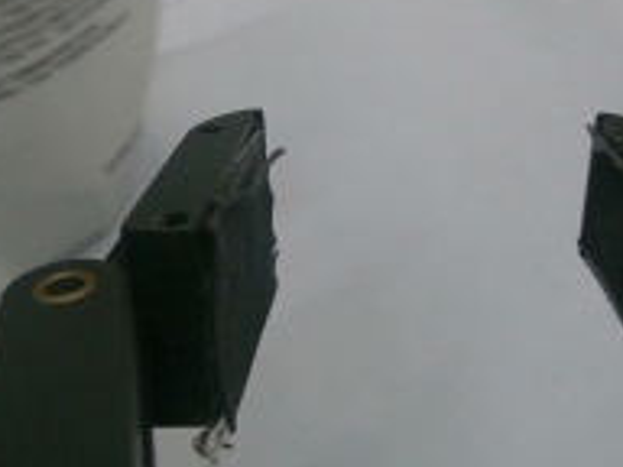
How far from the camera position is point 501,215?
0.22 m

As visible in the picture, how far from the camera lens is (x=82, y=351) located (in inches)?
2.76

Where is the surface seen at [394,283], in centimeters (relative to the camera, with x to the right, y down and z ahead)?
(2.4, 1.4, 20.2)

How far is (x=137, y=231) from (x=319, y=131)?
6.16 inches

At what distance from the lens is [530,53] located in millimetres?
266

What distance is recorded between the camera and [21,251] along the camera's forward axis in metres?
0.18

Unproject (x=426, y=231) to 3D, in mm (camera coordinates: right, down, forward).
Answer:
(35, -1, 213)

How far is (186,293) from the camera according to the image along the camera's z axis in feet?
0.27

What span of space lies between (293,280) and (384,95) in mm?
83

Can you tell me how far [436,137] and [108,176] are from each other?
10.6 cm

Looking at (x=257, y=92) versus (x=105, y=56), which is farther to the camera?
(x=257, y=92)

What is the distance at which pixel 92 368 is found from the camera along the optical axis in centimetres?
6.8

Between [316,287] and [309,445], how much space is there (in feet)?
0.14

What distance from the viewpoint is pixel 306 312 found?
0.637 ft

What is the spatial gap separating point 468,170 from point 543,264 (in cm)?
4.0

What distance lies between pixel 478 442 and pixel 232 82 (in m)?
0.14

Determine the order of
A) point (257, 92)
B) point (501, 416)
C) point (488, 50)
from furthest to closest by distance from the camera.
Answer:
1. point (488, 50)
2. point (257, 92)
3. point (501, 416)

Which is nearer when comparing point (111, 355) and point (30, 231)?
point (111, 355)

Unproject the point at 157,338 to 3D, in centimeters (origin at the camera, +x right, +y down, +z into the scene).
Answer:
(-1.8, 1.2, 8.5)

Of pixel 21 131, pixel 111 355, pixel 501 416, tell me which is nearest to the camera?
pixel 111 355

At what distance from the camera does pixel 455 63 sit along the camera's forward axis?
259 millimetres

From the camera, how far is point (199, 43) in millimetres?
251

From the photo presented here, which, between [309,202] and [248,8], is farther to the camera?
[248,8]
